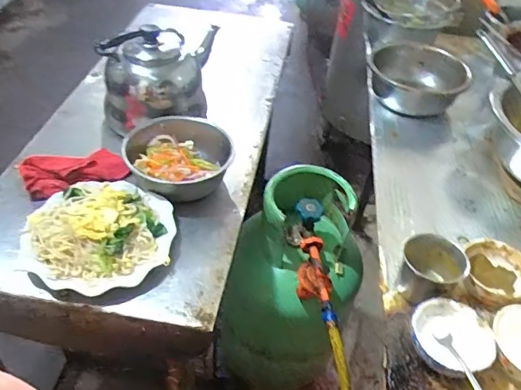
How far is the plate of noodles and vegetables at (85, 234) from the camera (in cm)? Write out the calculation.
Edge pixels: (19, 237), (174, 237)
Physical size ≈ 24.8 cm
Size in pixels = 174 − 19 = 155 px
Focal length ≈ 480 px
Depth = focal length × physical size ÷ size in pixels = 480 × 24.8 ÷ 155 = 76.8 cm
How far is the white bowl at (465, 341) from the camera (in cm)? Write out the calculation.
Edge pixels: (412, 338), (494, 338)
Physical size ≈ 11.5 cm
Size in pixels = 494 − 412 = 82 px
Depth = focal length × physical size ÷ size in pixels = 480 × 11.5 ÷ 82 = 67.3 cm
